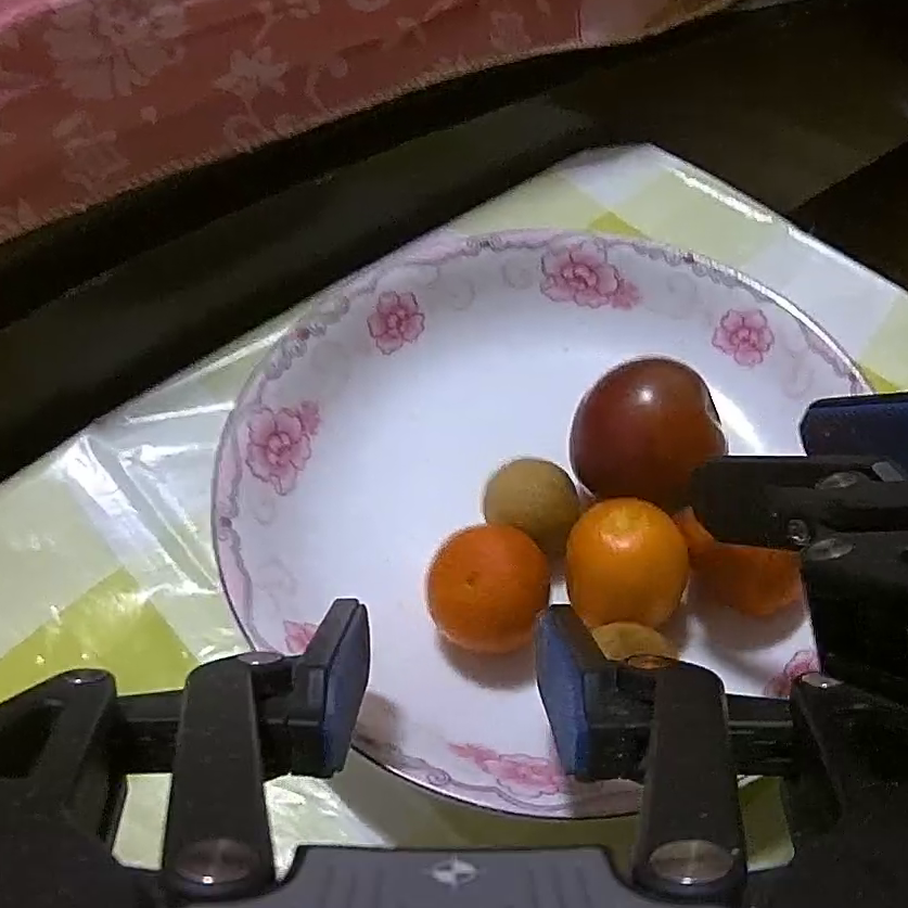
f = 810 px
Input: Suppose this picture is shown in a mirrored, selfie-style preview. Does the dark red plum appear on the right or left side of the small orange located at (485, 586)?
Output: left
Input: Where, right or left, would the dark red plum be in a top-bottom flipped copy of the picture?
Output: right
